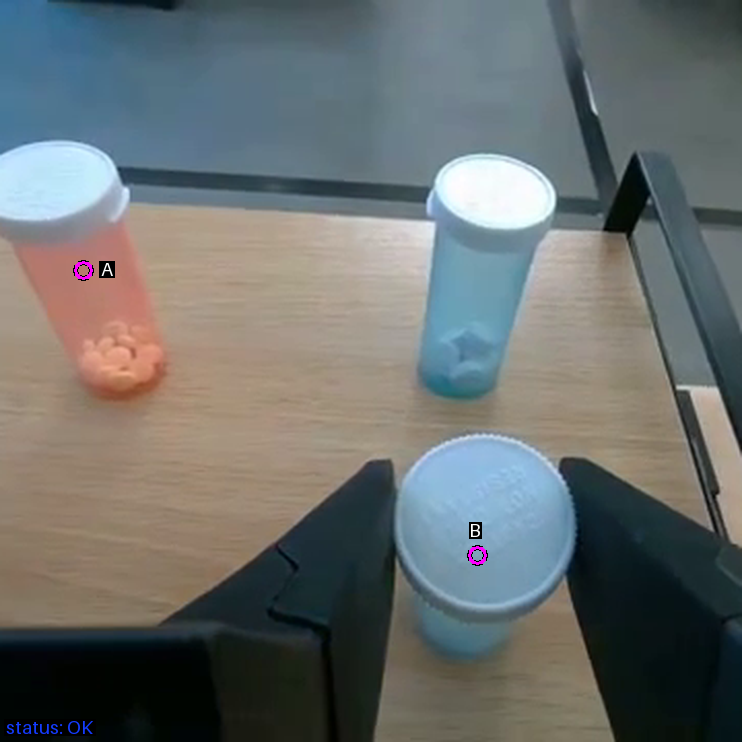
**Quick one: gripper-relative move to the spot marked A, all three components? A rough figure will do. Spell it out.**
Three inches to the left, one inch up, two inches forward.

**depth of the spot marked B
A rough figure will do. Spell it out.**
Four inches.

